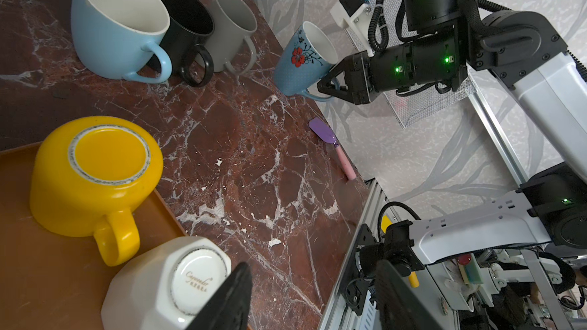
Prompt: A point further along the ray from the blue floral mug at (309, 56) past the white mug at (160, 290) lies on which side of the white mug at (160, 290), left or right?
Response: left

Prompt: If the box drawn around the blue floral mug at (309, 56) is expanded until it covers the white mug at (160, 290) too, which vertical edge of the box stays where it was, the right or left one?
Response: right

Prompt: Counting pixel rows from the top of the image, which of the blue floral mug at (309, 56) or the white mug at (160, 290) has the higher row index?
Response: the white mug

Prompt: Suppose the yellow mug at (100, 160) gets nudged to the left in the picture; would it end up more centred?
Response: no

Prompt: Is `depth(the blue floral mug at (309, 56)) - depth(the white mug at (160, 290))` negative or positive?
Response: positive

